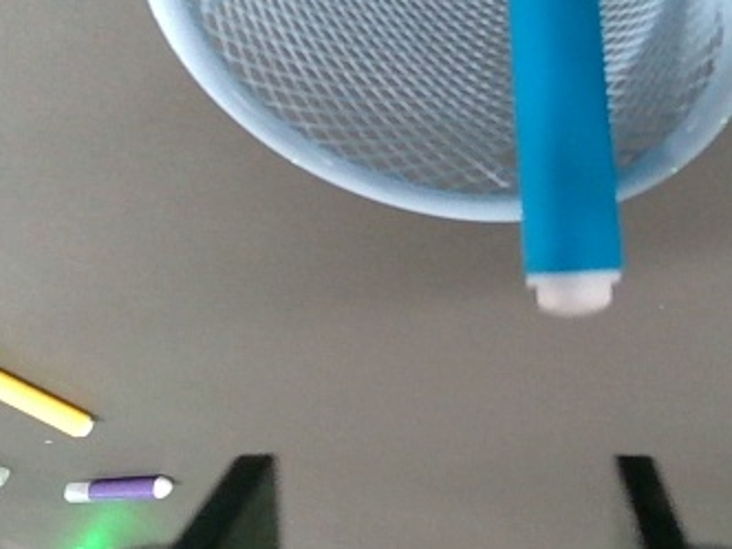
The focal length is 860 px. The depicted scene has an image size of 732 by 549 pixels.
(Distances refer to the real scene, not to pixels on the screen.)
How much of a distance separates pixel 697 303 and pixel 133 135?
0.225m

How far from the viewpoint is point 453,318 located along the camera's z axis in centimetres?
37.6

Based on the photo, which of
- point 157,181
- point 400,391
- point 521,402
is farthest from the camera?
point 400,391

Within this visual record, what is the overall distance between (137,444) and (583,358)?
0.377 metres

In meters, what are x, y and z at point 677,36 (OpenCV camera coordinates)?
(0.053, -0.041, 0.138)

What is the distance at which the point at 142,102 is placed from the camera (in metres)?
0.317

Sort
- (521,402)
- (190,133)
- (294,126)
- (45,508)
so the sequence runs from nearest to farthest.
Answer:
(294,126), (190,133), (521,402), (45,508)

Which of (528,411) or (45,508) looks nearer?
(528,411)

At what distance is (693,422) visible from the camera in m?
0.390

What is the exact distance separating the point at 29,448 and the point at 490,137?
648 millimetres

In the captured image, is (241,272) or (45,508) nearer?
(241,272)

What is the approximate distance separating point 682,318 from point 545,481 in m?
0.197

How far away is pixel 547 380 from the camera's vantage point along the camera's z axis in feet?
1.300

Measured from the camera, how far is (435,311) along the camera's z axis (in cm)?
37.7

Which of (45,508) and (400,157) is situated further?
(45,508)

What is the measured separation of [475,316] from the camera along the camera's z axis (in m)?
0.369

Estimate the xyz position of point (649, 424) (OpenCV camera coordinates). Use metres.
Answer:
(0.137, 0.073, 0.404)

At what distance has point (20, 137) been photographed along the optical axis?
0.360 m

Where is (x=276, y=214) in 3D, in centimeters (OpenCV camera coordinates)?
(-3.5, -2.4, 35.1)

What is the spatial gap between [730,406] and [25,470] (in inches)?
24.28

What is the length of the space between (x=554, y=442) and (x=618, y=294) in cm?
14.7

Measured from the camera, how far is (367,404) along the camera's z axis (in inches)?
18.70

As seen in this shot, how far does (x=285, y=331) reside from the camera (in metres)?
0.432
